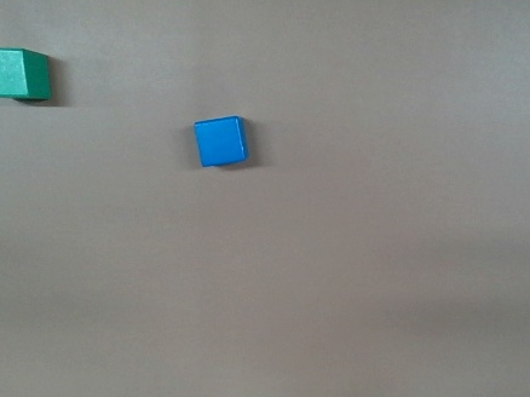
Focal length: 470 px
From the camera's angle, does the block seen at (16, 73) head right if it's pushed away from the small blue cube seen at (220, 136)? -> No
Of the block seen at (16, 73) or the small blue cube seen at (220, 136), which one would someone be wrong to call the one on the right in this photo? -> The block
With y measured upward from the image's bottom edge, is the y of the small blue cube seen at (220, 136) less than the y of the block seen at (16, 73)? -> Yes
